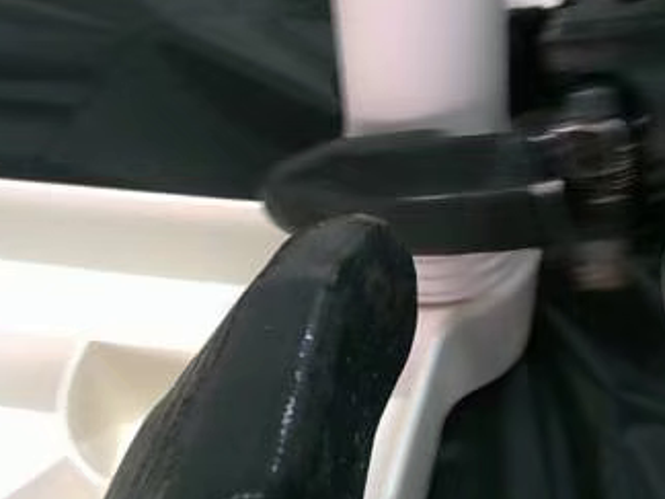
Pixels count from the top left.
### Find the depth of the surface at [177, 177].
0.277 metres.

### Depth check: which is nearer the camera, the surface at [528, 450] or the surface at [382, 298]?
The surface at [382, 298].

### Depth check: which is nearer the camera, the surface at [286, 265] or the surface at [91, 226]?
The surface at [286, 265].

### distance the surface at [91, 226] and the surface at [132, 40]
0.156 metres.

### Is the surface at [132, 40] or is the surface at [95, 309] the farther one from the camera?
The surface at [132, 40].

